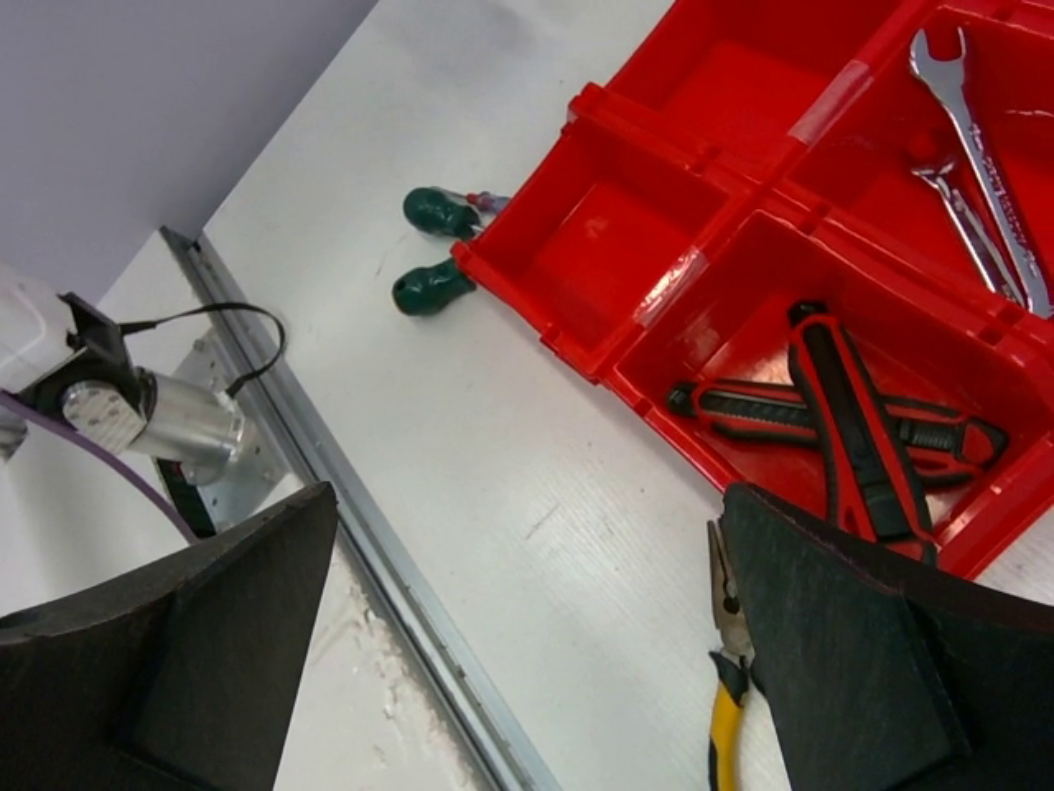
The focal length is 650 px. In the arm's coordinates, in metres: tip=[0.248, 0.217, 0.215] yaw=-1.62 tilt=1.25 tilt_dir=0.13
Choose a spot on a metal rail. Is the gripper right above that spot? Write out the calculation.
Metal rail: pixel (506, 758)
Going straight down, the gripper lands at: (736, 579)
Error right in the picture ≈ -0.141 m
Error up in the picture ≈ -0.092 m
Picture right, in the arm's axes = (cos(yaw), sin(yaw)) = (cos(-1.62), sin(-1.62)) = (-0.049, -0.999)
Picture up, in the arm's axes = (-sin(yaw), cos(yaw)) = (0.999, -0.049)
Move = error right · picture right + error up · picture up = -0.141 · (-0.049, -0.999) + (-0.092) · (0.999, -0.049) = (-0.085, 0.145) m
New position = tip + move = (0.248, 0.217) + (-0.085, 0.145) = (0.163, 0.362) m
Length of the move = √((-0.085)² + 0.145²) = 0.168 m
Lined up (within 0.02 m)? 0.168 ≥ 0.02, so no
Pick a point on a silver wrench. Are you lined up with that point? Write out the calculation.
Silver wrench: pixel (942, 74)
Going straight down, the gripper lands at: (736, 579)
Error right in the picture ≈ 0.133 m
Error up in the picture ≈ 0.208 m
Picture right, in the arm's axes = (cos(yaw), sin(yaw)) = (cos(-1.62), sin(-1.62)) = (-0.049, -0.999)
Picture up, in the arm's axes = (-sin(yaw), cos(yaw)) = (0.999, -0.049)
Move = error right · picture right + error up · picture up = 0.133 · (-0.049, -0.999) + 0.208 · (0.999, -0.049) = (0.201, -0.143) m
New position = tip + move = (0.248, 0.217) + (0.201, -0.143) = (0.449, 0.074) m
Length of the move = √(0.201² + (-0.143)²) = 0.247 m
Lined up (within 0.02 m)? 0.247 ≥ 0.02, so no
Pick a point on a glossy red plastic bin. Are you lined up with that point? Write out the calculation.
Glossy red plastic bin: pixel (718, 188)
Going straight down, the gripper lands at: (736, 579)
Error right in the picture ≈ 0.031 m, after correcting for the viewing angle (in raw pixels, the point is left of the landing spot)
Error up in the picture ≈ 0.175 m
Picture right, in the arm's axes = (cos(yaw), sin(yaw)) = (cos(-1.62), sin(-1.62)) = (-0.049, -0.999)
Picture up, in the arm's axes = (-sin(yaw), cos(yaw)) = (0.999, -0.049)
Move = error right · picture right + error up · picture up = 0.031 · (-0.049, -0.999) + 0.175 · (0.999, -0.049) = (0.173, -0.040) m
New position = tip + move = (0.248, 0.217) + (0.173, -0.040) = (0.421, 0.177) m
Length of the move = √(0.173² + (-0.040)²) = 0.178 m
Lined up (within 0.02 m)? 0.178 ≥ 0.02, so no
